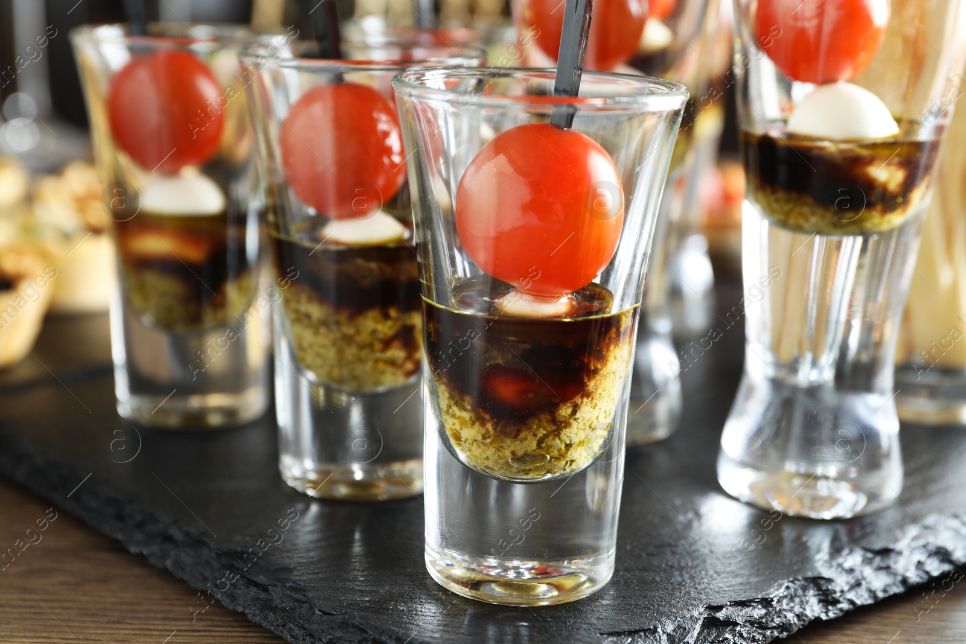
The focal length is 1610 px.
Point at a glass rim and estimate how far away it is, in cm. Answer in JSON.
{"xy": [645, 84], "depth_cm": 27.4}
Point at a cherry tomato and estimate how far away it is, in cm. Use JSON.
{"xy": [541, 209], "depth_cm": 25.6}
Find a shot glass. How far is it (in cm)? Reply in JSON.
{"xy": [529, 315], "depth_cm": 26.7}
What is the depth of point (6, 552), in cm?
30.7
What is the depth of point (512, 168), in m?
0.257
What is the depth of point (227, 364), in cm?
37.3
